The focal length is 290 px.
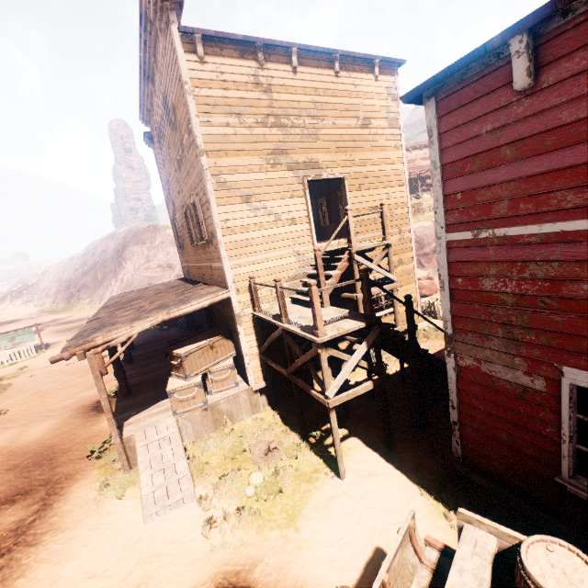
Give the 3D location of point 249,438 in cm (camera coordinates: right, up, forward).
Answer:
(-128, -416, 845)

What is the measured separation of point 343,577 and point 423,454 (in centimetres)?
319

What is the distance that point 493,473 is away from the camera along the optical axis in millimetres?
4762

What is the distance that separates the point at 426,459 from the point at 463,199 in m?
5.71

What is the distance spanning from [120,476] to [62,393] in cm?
920

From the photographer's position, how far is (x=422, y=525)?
5305 millimetres

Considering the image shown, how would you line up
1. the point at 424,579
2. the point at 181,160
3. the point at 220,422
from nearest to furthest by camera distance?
the point at 424,579
the point at 220,422
the point at 181,160

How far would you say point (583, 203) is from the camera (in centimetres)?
306

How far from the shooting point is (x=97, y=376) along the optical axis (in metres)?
7.38

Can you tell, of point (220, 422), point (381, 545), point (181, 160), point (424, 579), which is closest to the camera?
point (424, 579)

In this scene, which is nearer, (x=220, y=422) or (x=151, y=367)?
(x=220, y=422)

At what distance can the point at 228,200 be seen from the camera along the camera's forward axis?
8.66 metres

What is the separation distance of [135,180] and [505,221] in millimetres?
91250

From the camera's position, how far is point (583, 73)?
2855 millimetres

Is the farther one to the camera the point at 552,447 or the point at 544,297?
the point at 552,447

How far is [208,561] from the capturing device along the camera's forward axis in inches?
210

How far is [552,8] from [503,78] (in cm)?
67

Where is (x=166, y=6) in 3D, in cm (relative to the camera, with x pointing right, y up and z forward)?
(-322, 726, 743)

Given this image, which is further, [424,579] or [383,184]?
[383,184]

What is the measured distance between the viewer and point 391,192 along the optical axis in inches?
455

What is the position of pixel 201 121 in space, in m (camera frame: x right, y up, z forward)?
(-2.55, 4.77, 8.13)

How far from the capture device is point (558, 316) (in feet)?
11.4

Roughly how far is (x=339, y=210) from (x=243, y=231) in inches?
330
